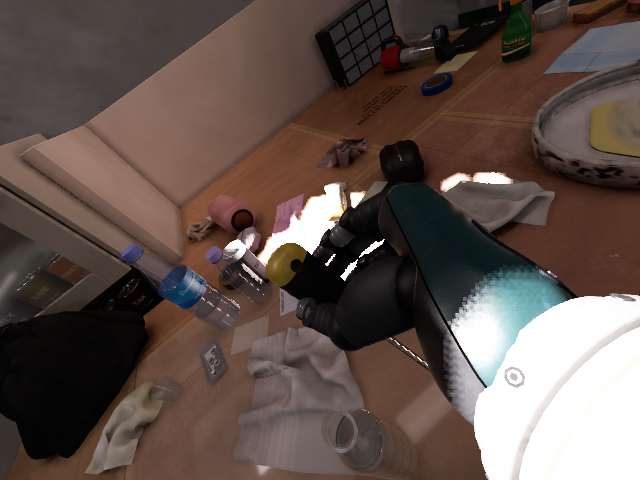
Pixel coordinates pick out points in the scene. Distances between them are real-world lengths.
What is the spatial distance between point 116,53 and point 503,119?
288.2 centimetres

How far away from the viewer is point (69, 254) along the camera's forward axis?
79.5 centimetres

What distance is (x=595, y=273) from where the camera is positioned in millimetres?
410

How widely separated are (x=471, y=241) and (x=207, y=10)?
3.168 m

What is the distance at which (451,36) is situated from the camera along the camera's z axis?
132.1cm

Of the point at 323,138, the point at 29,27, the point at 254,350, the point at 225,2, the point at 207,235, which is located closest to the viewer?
the point at 254,350

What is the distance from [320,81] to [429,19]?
2.719 metres

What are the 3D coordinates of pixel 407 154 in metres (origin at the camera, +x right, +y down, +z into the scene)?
(0.234, -0.229, 0.703)

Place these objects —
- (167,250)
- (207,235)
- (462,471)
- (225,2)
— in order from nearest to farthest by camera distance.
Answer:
(462,471)
(167,250)
(207,235)
(225,2)

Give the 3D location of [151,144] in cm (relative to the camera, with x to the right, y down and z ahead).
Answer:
(-90.0, -51.0, 140.3)

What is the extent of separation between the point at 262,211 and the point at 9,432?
47.80 inches

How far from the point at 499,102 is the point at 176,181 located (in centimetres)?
156.9

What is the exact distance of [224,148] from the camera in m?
1.572

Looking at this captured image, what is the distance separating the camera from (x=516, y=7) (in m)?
0.811

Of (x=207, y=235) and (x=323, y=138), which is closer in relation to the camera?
(x=207, y=235)

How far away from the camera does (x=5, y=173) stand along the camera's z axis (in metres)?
0.690

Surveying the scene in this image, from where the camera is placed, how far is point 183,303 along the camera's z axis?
0.625 m

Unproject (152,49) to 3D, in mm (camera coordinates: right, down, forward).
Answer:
(-1437, -1635, 2255)

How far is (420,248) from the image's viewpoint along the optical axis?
0.095m

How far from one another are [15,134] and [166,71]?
1.877 m

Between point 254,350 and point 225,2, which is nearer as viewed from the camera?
point 254,350

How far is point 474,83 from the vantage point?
0.934m

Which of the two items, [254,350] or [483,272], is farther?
[254,350]
